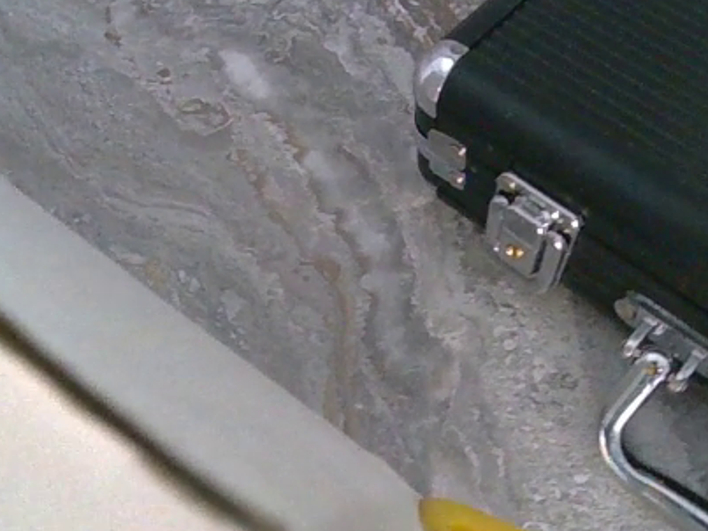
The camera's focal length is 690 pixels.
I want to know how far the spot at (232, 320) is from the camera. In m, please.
0.230 metres
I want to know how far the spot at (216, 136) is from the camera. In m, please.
0.269 metres
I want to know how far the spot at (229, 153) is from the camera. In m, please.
0.264 metres
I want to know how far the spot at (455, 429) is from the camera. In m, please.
0.205 metres
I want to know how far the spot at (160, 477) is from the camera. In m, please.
0.206 metres
